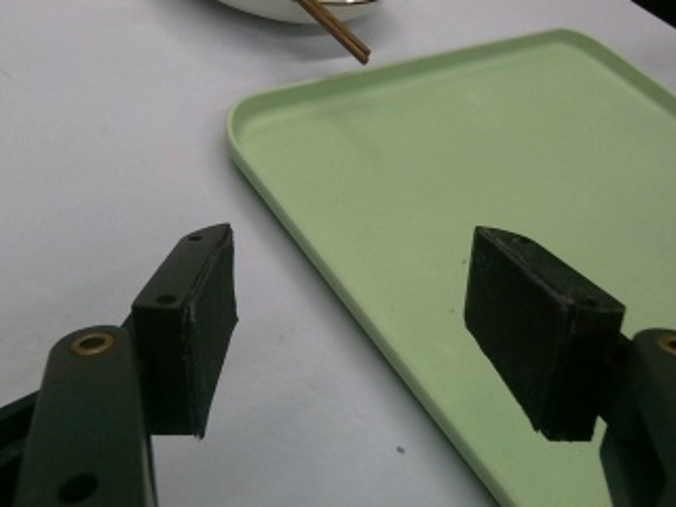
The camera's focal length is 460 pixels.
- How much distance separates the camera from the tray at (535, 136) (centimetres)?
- About 31.2 cm.
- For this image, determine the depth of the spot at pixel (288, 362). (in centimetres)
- It's 16.8 cm away.
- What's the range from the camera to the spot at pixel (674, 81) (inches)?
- About 17.9 in from the camera.
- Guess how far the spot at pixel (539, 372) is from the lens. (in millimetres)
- 81 mm from the camera.
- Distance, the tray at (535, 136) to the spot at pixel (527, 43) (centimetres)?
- Somewhere around 12.0 cm.
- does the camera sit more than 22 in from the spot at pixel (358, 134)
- No.
